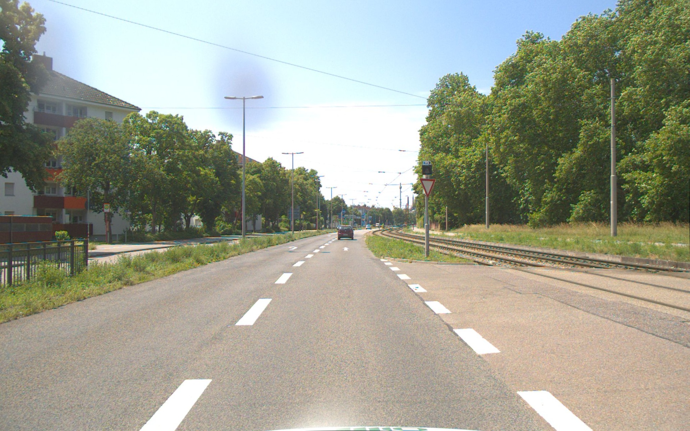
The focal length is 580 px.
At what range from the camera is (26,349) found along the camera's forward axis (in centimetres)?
710

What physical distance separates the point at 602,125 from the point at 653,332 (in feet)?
187

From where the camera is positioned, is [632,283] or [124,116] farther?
[124,116]

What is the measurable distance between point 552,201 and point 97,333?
54.6 meters

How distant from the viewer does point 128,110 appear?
6519 centimetres

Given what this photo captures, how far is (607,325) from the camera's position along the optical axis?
7910mm

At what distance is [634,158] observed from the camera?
168ft

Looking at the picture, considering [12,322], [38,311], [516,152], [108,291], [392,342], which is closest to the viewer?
[392,342]

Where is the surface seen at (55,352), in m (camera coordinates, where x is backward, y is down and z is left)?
(-6.83, 1.58, 3.47)

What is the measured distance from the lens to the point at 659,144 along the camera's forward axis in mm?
44911

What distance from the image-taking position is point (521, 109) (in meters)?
59.7

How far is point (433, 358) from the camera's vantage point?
6582 mm

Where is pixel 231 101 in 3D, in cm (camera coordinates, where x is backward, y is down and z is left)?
(-3484, -633, 715)

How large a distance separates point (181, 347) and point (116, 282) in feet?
25.9

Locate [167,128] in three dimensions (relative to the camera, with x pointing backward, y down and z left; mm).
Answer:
(-55435, -7605, 17505)

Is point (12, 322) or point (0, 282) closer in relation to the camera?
point (12, 322)

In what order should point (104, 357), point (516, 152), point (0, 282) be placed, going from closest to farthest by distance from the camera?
point (104, 357)
point (0, 282)
point (516, 152)

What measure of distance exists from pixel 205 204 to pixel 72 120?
63.7 ft

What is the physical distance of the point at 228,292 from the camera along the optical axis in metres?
13.4

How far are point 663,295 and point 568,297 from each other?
6.07 feet

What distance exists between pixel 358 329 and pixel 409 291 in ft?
15.7

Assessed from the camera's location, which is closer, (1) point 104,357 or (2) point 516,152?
(1) point 104,357

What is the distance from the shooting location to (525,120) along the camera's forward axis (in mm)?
60814
